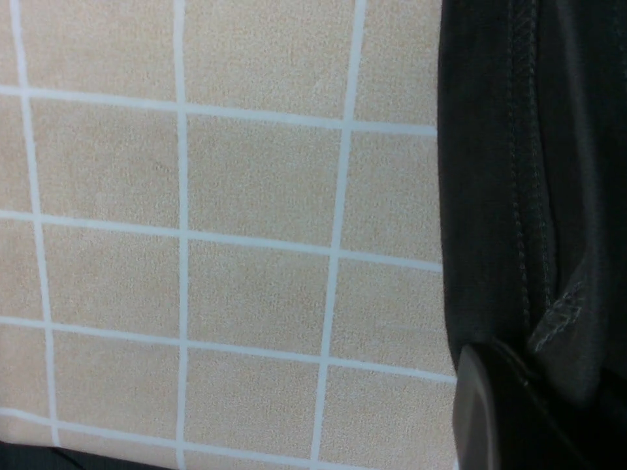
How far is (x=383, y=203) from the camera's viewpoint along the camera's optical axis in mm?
175

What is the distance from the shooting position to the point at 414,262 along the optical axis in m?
0.180

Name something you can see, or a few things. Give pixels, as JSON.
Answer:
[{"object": "stitched hem", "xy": [520, 195]}]

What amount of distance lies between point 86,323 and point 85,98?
7.6 centimetres

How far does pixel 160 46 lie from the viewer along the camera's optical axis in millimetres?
165

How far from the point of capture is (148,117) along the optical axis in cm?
17.2

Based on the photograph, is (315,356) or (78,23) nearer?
(78,23)

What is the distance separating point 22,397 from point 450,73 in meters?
0.183

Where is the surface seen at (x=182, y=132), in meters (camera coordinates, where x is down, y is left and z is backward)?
(-0.030, 0.039, -0.173)

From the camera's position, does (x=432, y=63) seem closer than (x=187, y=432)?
Yes

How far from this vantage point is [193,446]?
0.212 meters

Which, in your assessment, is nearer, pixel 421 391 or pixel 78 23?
pixel 78 23

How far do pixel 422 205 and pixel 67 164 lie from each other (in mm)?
108

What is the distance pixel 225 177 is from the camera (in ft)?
0.578

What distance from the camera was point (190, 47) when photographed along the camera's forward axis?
16.4 centimetres

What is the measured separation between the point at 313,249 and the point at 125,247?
0.061m

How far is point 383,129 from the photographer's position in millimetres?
167

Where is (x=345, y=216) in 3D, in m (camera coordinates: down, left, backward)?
(-0.006, -0.009, -0.177)
